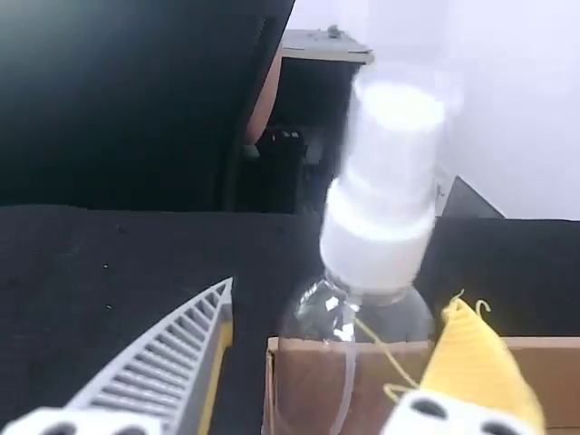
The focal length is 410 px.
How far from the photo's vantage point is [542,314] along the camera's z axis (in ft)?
0.85

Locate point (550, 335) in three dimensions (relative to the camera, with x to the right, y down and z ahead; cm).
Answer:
(16.0, 7.3, 24.4)

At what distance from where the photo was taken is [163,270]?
0.26 m

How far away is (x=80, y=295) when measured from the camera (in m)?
0.23

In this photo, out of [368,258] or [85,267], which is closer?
[368,258]

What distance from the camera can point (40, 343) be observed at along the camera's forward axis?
0.668ft

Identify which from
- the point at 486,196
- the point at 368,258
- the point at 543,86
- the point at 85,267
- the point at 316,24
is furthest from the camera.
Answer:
the point at 316,24

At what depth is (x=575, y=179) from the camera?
815mm

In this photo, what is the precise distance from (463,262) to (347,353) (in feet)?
0.77

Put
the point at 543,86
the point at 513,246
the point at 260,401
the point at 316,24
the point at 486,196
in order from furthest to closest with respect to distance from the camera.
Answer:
the point at 316,24, the point at 486,196, the point at 543,86, the point at 513,246, the point at 260,401

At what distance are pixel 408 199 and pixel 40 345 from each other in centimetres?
20.0

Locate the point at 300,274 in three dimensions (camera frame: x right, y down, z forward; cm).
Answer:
(1.3, 4.0, 26.6)

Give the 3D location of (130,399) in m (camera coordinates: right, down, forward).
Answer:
(-0.028, 0.036, 0.079)

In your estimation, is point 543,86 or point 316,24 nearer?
point 543,86

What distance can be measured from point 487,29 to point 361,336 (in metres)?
1.15

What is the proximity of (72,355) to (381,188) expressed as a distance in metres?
0.18

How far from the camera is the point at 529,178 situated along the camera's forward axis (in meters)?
0.93

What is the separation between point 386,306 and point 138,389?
5.5 cm

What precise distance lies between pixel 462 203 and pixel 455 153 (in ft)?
0.48

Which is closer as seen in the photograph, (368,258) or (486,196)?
(368,258)

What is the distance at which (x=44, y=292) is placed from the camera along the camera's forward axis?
0.767 ft

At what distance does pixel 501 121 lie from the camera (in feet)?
3.28

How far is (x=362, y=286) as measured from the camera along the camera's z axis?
3.53 inches
